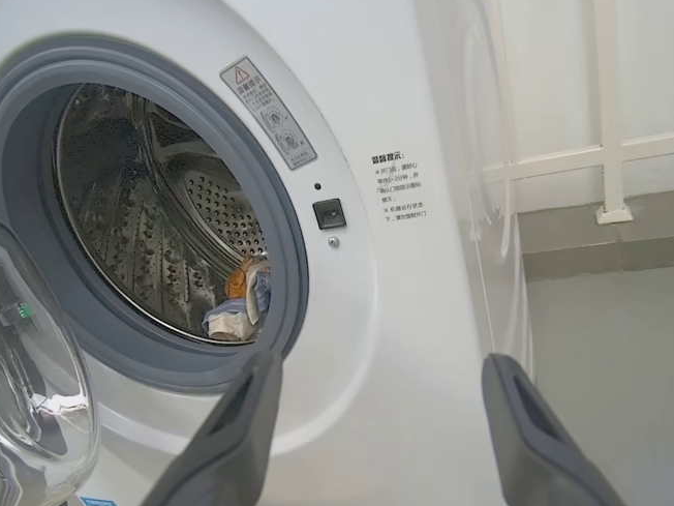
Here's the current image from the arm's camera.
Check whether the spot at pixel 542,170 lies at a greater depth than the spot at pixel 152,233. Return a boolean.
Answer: True
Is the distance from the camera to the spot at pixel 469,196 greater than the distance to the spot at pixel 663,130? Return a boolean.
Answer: False
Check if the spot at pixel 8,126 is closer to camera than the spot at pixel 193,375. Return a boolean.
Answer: True
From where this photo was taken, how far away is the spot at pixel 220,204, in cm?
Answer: 76
